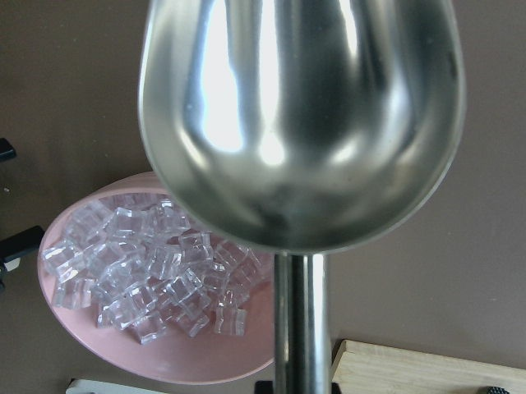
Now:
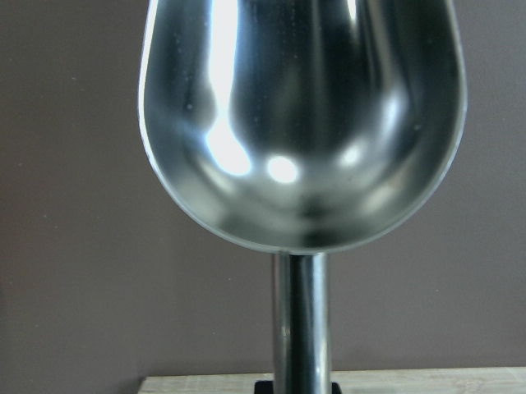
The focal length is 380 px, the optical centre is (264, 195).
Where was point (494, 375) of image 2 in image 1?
out of view
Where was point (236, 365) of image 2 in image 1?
[407, 345]
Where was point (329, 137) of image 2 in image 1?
moved
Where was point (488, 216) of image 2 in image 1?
out of view
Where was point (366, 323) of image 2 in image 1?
[508, 340]
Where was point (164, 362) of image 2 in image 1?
[359, 333]
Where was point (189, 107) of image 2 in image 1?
moved
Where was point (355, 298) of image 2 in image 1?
[510, 326]
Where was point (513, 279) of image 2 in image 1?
out of view
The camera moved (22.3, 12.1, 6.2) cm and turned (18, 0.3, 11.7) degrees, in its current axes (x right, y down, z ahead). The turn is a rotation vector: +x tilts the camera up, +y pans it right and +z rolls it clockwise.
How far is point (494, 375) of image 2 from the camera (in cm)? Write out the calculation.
Match in image 1: out of view, so can't triangulate
Depth by eye ≈ 28.4 cm
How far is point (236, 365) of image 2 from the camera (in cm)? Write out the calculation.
Match in image 1: (407, 345)
Lens distortion: small
Without the rotation = (407, 345) rotated by (-18, -0.3, -11.7) degrees = (477, 465)
Shift in x = 477 − 236 = 241 px
Pixels from centre = 477 − 264 = 213 px
Depth = (focal length × move right − pixels from centre × move ahead) ÷ shift = (380 × 22.3 − 213 × 6.2) ÷ 241 = (8474 − 1320.6) ÷ 241 = 7153.4 ÷ 241 = 29.7 cm
